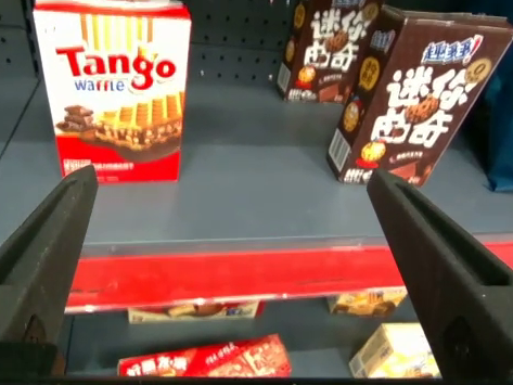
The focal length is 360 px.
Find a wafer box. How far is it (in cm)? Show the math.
Location: (113, 87)
Opposite edges: (46, 88), (186, 88)
Size in pixels = 186 − 46 = 140 px
Actual size ≈ 9.7 cm
Depth = focal length × actual size ÷ size in pixels = 360 × 9.7 ÷ 140 = 24.9 cm
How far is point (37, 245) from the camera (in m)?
0.09
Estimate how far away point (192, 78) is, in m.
0.49
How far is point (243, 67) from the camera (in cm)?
49.3
